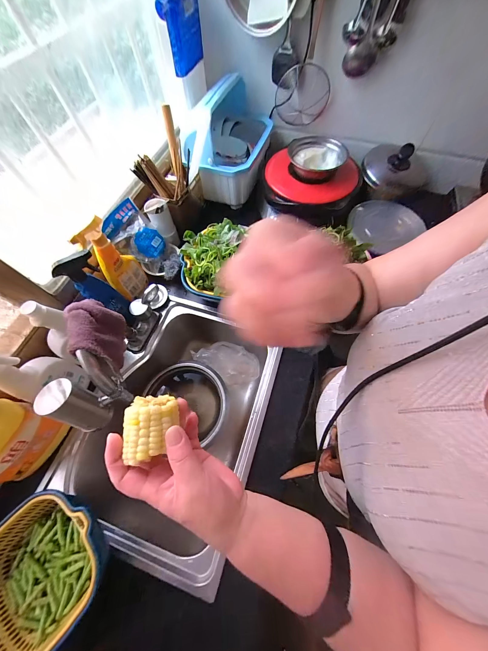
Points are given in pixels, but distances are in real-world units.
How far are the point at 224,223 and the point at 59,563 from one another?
31.20 inches

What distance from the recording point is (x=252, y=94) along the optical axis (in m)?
0.76

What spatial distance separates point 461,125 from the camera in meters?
0.71

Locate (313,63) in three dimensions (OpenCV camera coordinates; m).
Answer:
(0.212, -0.795, 0.693)

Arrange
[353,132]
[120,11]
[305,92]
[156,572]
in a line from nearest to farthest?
[156,572]
[120,11]
[305,92]
[353,132]

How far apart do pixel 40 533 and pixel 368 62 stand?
4.536ft

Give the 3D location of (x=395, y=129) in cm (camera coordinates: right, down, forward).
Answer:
(56.5, -73.4, 85.4)

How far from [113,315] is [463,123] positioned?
3.737ft

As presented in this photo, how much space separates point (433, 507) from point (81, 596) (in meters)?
0.57

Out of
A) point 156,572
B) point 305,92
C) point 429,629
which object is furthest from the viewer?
point 305,92

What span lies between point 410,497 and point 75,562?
22.08 inches

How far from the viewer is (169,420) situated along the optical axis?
0.758 feet

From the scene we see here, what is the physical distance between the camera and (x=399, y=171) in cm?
76.2

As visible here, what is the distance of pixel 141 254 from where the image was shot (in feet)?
2.18

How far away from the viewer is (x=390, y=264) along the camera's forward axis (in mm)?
277

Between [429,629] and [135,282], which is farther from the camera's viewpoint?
[135,282]

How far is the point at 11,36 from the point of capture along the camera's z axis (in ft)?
1.50

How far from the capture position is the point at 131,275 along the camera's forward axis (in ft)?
2.07

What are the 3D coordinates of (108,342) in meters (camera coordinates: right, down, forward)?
(-0.238, 0.029, 0.401)

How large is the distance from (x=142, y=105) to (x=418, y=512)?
1.20 metres

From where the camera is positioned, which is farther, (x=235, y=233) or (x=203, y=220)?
(x=203, y=220)

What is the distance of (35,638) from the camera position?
0.37m

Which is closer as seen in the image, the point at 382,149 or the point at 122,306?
the point at 122,306
